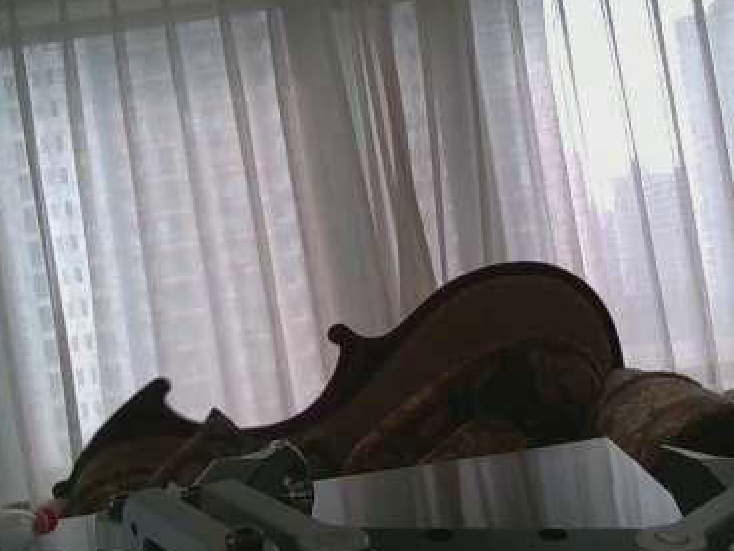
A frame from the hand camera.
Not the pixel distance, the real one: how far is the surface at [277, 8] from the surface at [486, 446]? About 1.87m
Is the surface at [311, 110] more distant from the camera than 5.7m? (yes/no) No
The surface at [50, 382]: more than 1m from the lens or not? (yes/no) Yes
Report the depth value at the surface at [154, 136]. About 2.94m
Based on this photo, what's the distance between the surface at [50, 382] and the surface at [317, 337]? About 0.99m
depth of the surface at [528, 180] About 2.85m
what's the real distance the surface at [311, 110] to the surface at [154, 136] About 0.58m
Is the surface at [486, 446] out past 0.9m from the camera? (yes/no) Yes
